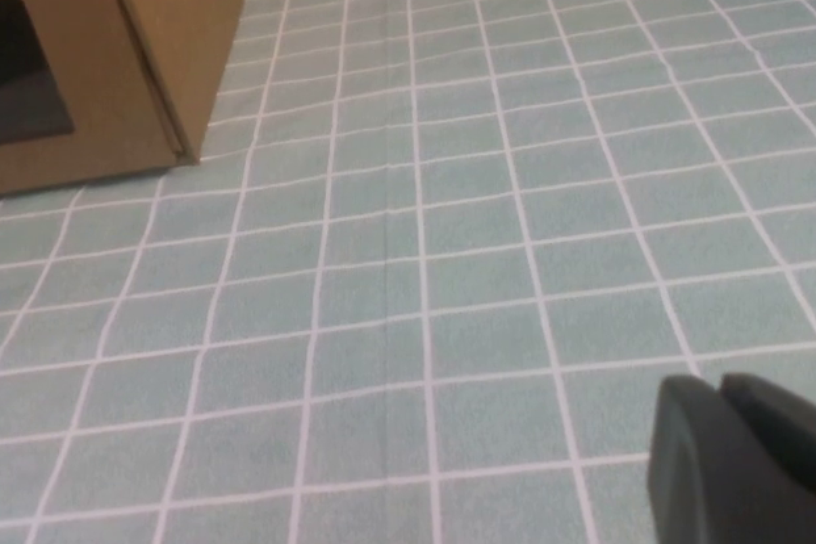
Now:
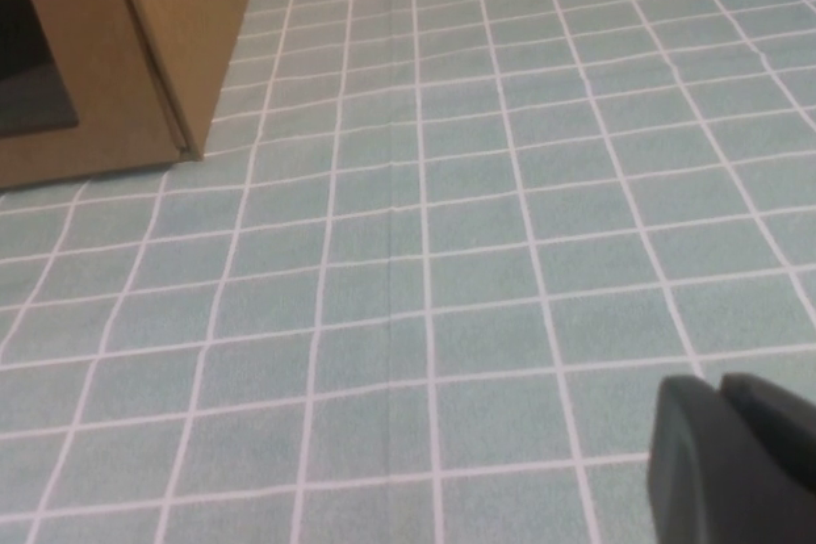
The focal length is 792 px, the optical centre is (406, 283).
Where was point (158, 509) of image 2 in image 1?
[155, 513]
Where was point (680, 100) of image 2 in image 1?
[675, 99]
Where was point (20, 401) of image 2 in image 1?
[17, 407]
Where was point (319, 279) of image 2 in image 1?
[316, 281]
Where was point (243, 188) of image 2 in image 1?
[240, 192]
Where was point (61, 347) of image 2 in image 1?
[58, 353]
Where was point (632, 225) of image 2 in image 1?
[628, 225]
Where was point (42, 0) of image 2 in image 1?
[37, 6]
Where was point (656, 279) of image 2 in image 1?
[652, 278]
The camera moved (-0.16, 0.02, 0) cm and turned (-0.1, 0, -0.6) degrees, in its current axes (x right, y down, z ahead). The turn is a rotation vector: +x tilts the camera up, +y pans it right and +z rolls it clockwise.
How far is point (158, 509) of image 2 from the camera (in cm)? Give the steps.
Match in image 1: (155, 513)
Lens distortion: small
Corrected for the turn = (155, 513) rotated by (0.1, 0, 0.6) degrees = (153, 509)
Disparity in x = 153 - 158 = -5 px, too small to triangulate
Depth ≈ 27.8 cm
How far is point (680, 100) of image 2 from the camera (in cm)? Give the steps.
Match in image 1: (675, 99)
Lens distortion: small
Corrected for the turn = (675, 99) rotated by (0.1, 0, 0.6) degrees = (677, 100)
Disparity in x = 677 - 680 = -3 px, too small to triangulate
Depth ≈ 42.8 cm
